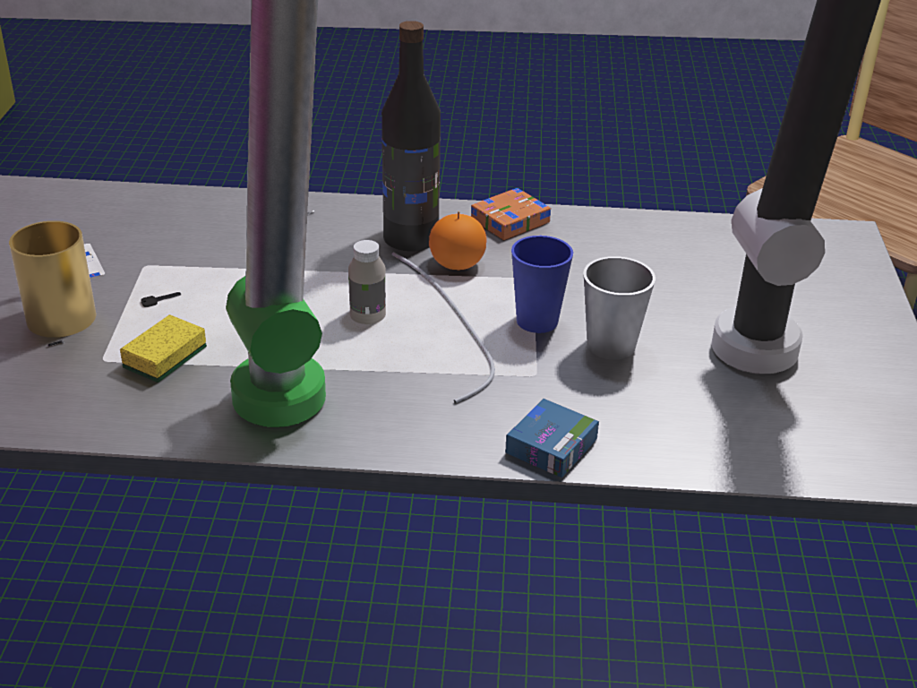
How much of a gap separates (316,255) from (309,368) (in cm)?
30.2

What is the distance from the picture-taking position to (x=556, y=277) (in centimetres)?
146.0

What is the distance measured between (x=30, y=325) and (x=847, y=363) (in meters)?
0.98

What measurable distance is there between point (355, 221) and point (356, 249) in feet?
0.84

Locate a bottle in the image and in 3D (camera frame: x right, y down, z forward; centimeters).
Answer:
[367, 284], at (-10.9, -7.2, 148.7)

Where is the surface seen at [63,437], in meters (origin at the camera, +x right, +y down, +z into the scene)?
(-0.426, 0.101, 1.333)

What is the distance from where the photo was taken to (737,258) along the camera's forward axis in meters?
1.67

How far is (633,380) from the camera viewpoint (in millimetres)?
1440

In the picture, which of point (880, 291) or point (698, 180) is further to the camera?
point (698, 180)

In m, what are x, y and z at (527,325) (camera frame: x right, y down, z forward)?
(0.085, -0.022, 1.510)

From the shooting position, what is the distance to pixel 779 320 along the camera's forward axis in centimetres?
143.7

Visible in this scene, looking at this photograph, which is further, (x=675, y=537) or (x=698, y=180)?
(x=698, y=180)

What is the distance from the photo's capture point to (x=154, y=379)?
1413mm

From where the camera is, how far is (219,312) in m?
1.53

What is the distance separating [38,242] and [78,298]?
0.09 metres

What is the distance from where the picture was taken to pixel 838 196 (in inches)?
103.04

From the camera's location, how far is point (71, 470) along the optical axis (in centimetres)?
132.8

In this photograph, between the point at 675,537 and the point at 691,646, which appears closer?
the point at 691,646
